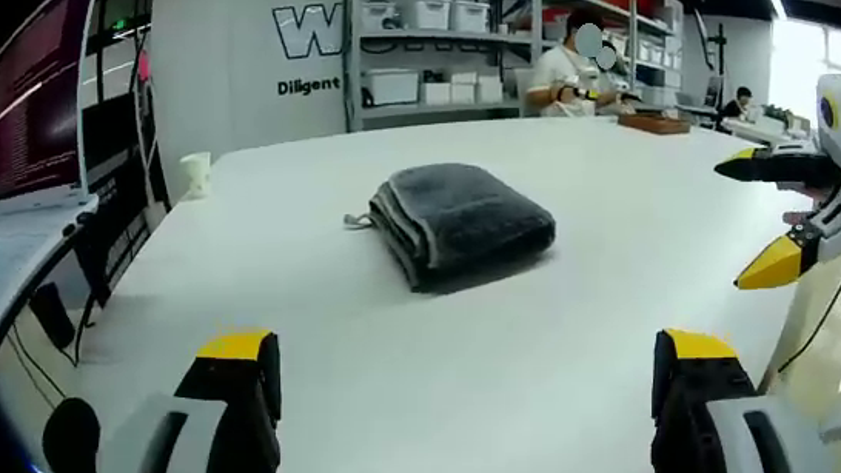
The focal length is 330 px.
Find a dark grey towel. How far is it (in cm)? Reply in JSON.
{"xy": [447, 218], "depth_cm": 31.2}
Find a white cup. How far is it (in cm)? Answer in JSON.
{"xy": [194, 164], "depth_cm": 48.5}
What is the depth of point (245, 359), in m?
0.07
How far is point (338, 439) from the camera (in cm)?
14.8
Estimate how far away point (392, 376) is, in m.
0.20
